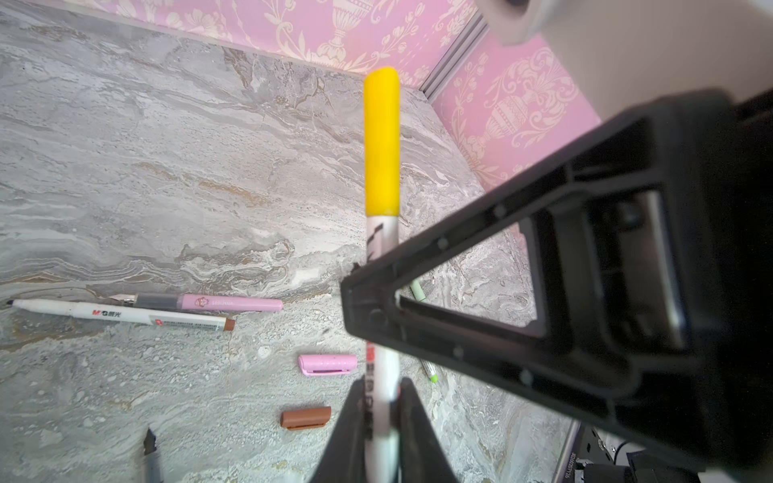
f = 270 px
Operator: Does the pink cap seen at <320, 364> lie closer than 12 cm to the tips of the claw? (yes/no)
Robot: no
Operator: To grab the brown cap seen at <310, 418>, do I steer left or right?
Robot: left
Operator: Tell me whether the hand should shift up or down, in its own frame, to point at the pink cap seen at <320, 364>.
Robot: down
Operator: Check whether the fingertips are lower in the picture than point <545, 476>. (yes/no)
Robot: no
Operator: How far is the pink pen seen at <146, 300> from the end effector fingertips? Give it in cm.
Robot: 21.6
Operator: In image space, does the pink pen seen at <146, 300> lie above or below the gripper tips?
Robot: above
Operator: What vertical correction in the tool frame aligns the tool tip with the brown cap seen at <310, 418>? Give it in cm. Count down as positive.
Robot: +14.7
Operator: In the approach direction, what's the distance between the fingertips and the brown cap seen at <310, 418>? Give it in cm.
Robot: 8.2
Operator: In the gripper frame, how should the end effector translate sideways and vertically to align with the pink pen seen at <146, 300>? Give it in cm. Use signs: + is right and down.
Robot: -18.1, +4.8
